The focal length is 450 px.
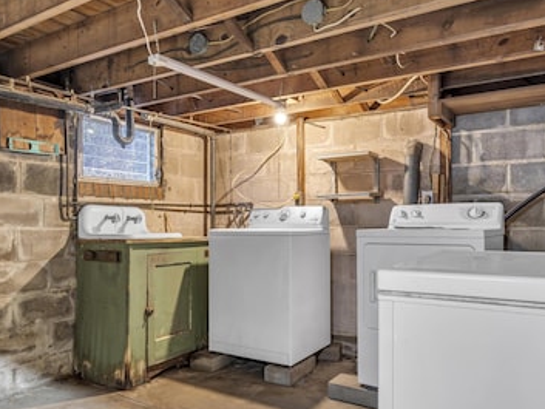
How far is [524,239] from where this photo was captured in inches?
116

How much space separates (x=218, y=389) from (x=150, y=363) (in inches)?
19.5

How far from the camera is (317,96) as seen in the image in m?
3.55

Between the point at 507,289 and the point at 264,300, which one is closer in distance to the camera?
the point at 507,289

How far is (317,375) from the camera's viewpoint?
3140mm

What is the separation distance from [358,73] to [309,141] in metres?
0.86

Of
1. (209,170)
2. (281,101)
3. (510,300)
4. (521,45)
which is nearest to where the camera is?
(510,300)

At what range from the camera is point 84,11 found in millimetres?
2341

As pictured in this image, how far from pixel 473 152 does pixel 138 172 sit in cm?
252

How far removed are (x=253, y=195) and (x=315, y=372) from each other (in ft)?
5.27

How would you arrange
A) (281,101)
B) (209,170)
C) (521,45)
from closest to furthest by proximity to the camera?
1. (521,45)
2. (281,101)
3. (209,170)

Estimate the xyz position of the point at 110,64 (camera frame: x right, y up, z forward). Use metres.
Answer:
(-1.07, 0.92, 2.99)

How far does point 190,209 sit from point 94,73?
1.49 metres

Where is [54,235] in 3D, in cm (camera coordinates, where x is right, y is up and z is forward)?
(-148, -21, 302)

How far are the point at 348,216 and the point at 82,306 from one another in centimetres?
207

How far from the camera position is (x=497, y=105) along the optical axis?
296 cm

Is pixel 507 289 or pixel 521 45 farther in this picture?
pixel 521 45

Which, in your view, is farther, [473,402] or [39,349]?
[39,349]

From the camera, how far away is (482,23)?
2132 mm

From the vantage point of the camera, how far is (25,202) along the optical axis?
9.40 ft

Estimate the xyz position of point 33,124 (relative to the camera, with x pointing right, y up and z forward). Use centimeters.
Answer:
(-156, 52, 292)

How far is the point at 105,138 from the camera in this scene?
137 inches

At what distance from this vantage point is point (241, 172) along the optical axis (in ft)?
13.6
